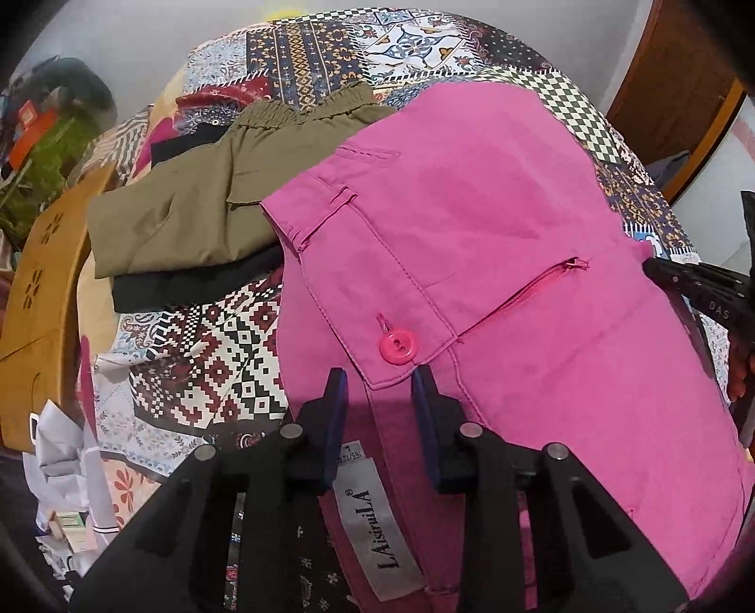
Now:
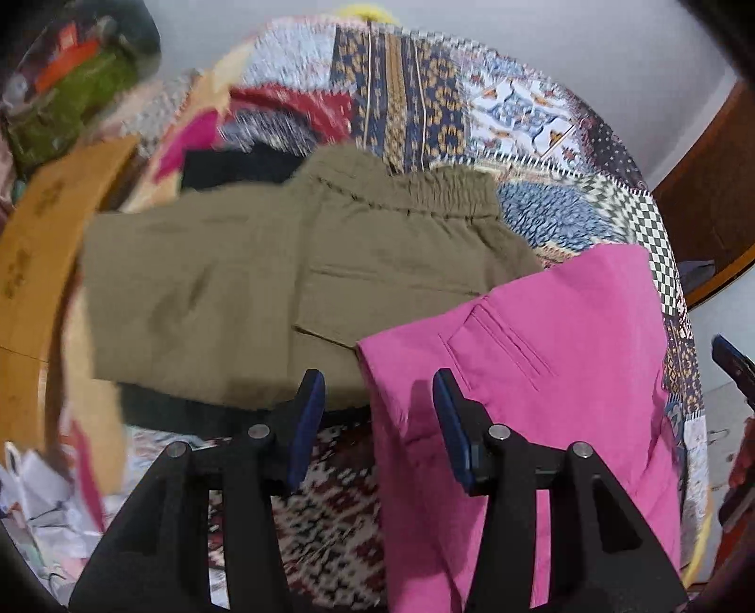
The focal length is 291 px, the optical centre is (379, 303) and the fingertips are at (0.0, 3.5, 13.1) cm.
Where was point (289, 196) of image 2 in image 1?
[221, 142]
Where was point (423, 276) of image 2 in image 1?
[311, 150]
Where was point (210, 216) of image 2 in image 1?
[171, 170]
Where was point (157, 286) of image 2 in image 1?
[140, 213]
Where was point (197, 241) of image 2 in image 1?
[164, 184]
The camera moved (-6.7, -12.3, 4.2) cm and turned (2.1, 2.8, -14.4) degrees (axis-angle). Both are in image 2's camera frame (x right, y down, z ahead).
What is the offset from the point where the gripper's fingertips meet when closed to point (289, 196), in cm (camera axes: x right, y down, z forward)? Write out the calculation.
In image 1: (221, 142)
Lens distortion: too large to triangulate
Estimated depth ≈ 20.2 cm
Right of the camera ≈ -6.8 cm
Down from the camera ≈ -8.1 cm
From the fingertips = (right, down, depth) - fingertips = (-6.8, -8.1, 20.2) - (0.0, 3.5, 13.1) = (-6.8, -11.6, 7.1) cm
Between the fingers? no
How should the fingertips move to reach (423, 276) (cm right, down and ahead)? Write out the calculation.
In image 1: (311, 150)
Lens distortion: too large to triangulate
Estimated depth ≈ 19.2 cm
Right of the camera = (x - centre x) * depth / focal length = (423 - 379) * 19.2 / 291 = 2.9 cm
Down from the camera = (y - centre y) * depth / focal length = (276 - 303) * 19.2 / 291 = -1.8 cm
From the fingertips = (right, down, depth) - fingertips = (2.9, -1.8, 19.2) - (0.0, 3.5, 13.1) = (2.9, -5.3, 6.1) cm
Between the fingers? no
